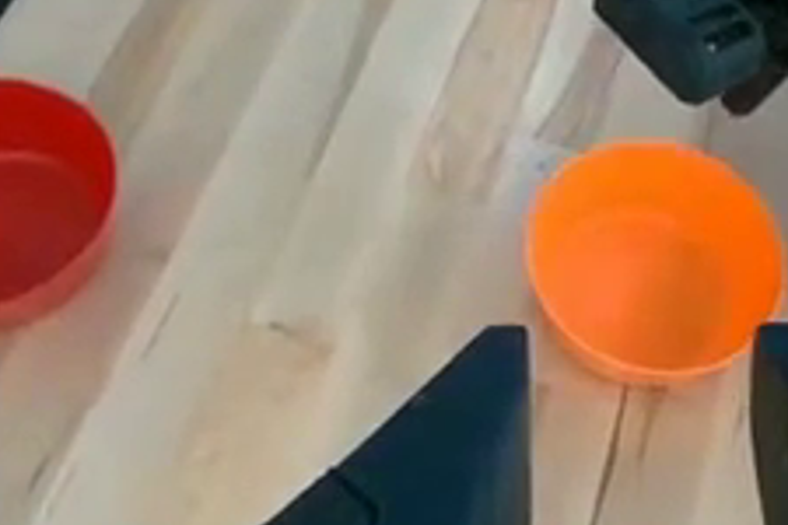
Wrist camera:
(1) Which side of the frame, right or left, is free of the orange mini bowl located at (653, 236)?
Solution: Left.
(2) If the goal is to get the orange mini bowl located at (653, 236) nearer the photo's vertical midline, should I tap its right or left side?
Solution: Right.
